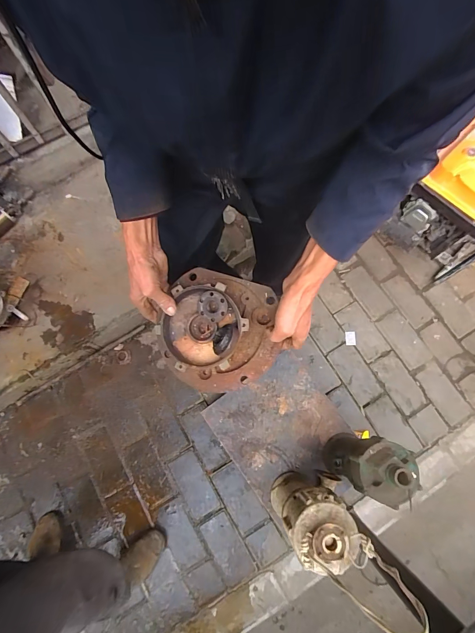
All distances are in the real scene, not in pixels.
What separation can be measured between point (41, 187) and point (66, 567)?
52.49 inches

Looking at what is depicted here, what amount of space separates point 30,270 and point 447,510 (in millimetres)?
2059

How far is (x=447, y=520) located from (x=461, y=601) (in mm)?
288

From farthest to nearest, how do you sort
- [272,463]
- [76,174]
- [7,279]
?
[76,174], [7,279], [272,463]

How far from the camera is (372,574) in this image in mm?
1311

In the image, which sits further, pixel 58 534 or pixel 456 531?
pixel 456 531

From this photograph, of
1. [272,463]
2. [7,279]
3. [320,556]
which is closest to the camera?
[320,556]

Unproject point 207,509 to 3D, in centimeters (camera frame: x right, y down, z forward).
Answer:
(-11.3, 73.5, 118.7)

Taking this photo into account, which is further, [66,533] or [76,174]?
[76,174]

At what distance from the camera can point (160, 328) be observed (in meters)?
0.582

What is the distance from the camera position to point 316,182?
1.891ft

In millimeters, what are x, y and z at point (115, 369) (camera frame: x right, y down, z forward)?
(-505, 222, 1317)

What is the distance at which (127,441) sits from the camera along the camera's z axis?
1.241 metres

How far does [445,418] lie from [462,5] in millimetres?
1450

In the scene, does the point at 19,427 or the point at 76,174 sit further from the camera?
the point at 76,174

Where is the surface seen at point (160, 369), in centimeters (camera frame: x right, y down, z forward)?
(-31.6, 22.2, 130.9)

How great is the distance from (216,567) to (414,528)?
3.010 ft

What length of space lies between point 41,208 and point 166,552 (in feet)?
4.755

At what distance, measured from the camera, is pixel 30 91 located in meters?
1.273

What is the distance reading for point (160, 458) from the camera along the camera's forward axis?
122.1cm

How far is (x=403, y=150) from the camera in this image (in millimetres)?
341

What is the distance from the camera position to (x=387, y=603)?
122.7 cm

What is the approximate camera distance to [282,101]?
0.253 meters
